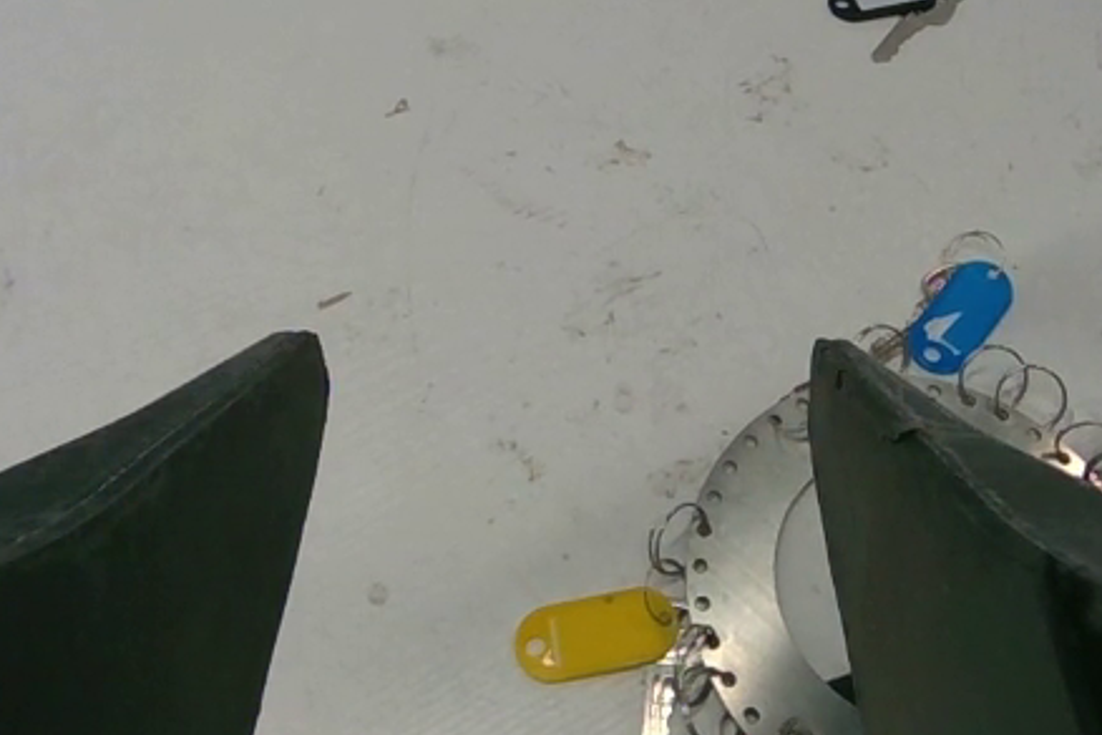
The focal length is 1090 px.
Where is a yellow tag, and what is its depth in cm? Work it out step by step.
Pixel: (610, 633)
Edge pixels: (518, 650), (676, 619)
Apparent size = √((676 − 518)² + (650 − 619)²) = 161 px
Actual size ≈ 4.8 cm
Distance = focal length × actual size ÷ apparent size = 1090 × 4.8 ÷ 161 = 32.5 cm
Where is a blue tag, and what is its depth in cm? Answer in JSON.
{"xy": [957, 320], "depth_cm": 37.9}
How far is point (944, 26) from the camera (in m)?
0.47
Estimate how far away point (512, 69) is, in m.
0.46
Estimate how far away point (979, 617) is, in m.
0.08
